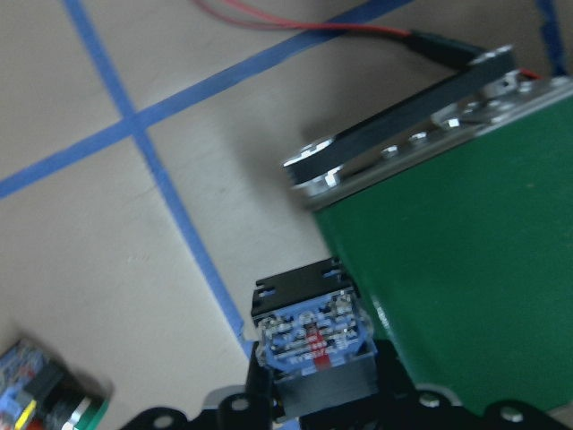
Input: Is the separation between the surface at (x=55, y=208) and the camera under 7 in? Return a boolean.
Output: false
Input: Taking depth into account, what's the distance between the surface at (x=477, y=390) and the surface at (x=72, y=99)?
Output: 10.9 in
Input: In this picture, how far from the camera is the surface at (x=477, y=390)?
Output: 8.3 in
